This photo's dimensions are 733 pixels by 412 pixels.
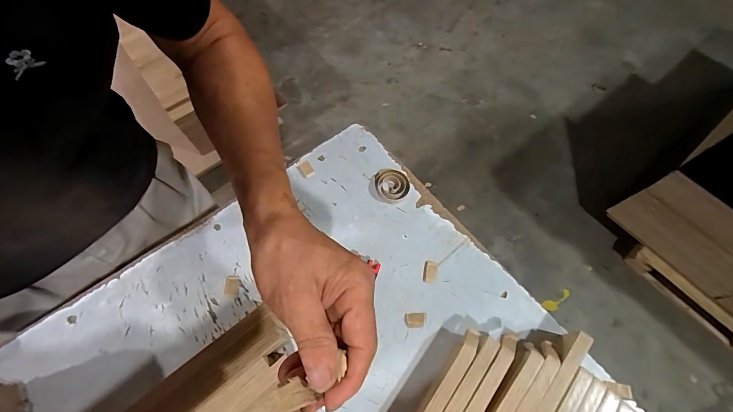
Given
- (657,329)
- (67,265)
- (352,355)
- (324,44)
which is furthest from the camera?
(324,44)

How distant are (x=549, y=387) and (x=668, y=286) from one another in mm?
1285

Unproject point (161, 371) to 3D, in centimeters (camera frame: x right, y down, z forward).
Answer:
(-24.4, 19.7, 40.7)

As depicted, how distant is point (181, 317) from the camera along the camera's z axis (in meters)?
0.44

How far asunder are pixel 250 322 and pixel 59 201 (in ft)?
0.84

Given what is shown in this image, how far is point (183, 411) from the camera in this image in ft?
1.14

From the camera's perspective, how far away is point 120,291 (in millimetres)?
451

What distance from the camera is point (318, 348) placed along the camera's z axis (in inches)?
8.35

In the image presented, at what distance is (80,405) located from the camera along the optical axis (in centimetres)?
39.7

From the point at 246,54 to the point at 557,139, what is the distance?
161.9 cm

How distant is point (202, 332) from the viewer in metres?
0.43

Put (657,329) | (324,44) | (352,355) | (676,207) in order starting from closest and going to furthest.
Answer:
(352,355), (676,207), (657,329), (324,44)

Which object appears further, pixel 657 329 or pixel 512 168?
pixel 512 168

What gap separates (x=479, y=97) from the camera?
168.7 cm

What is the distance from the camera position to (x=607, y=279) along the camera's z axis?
131.3 cm

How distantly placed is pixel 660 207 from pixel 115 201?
1.41 meters

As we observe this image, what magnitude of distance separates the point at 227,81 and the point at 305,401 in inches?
10.69

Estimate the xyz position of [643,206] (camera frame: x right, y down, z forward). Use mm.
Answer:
(905, 2, 1119)

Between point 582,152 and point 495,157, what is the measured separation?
1.623 feet

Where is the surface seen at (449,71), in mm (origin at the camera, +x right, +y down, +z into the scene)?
(429, -694, 1767)

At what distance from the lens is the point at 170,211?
571mm

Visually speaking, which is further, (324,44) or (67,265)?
(324,44)

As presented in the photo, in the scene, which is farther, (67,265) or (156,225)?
(156,225)
